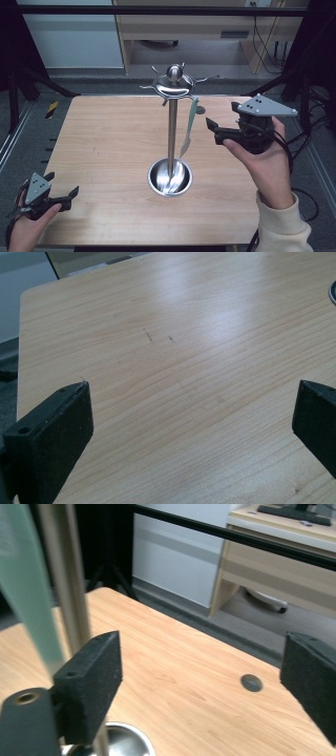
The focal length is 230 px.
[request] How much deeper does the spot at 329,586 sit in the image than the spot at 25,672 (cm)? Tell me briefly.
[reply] Estimated 71.0 centimeters.
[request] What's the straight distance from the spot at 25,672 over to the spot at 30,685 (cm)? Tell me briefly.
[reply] Just about 3.6 centimeters.
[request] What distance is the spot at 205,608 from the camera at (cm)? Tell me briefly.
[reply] Roughly 169.5 centimeters.
